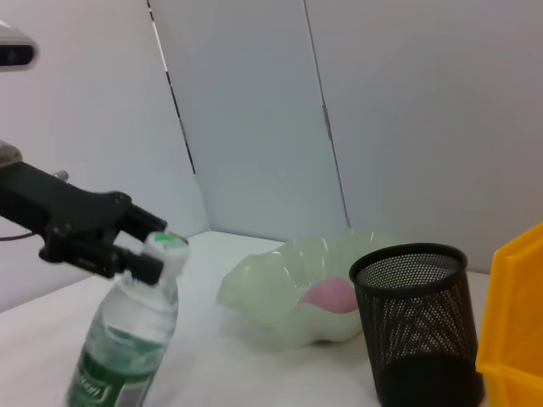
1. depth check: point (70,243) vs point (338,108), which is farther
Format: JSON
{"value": "point (338,108)"}
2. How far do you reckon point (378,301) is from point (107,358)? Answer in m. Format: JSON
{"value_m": 0.20}
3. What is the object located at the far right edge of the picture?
It is a yellow-orange plastic object that is only partly in view.
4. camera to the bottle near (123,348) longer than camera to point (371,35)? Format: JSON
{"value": false}
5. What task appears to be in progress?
Picking up or moving a bottle.
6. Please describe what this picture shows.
A black robotic gripper holds a clear bottle with a green label above a white surface, with a pale green scalloped bowl containing a pink object, a black mesh cup and a partly visible yellow-orange object nearby.
